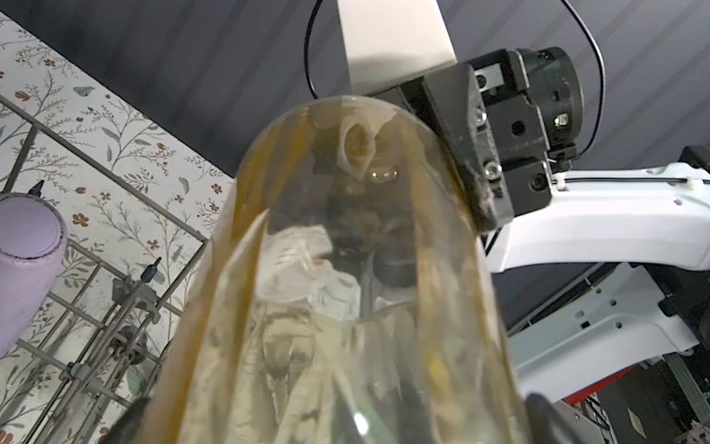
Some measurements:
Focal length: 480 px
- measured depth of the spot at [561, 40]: 61 centimetres.
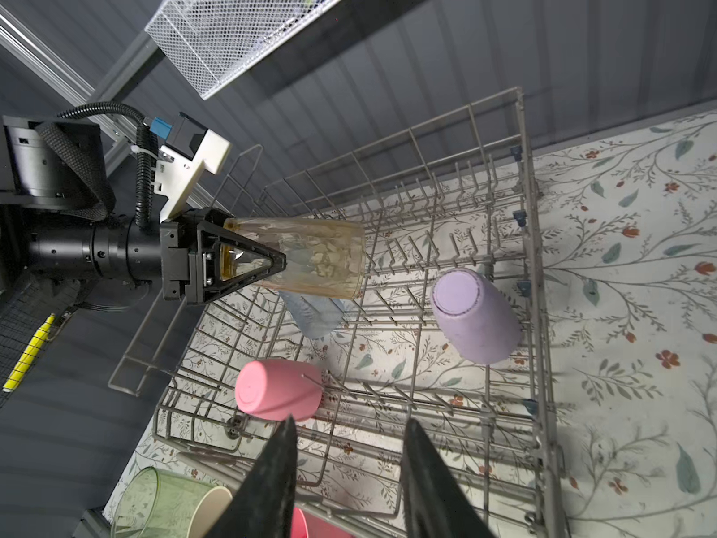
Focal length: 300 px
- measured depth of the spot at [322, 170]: 72 centimetres.
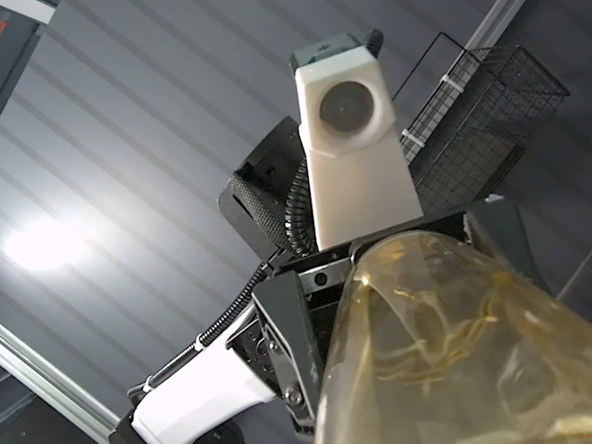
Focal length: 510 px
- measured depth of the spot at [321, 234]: 24 centimetres.
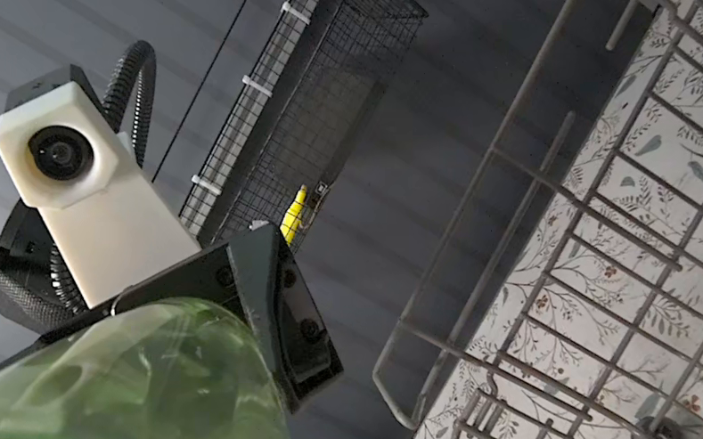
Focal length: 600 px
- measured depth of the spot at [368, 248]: 78 centimetres.
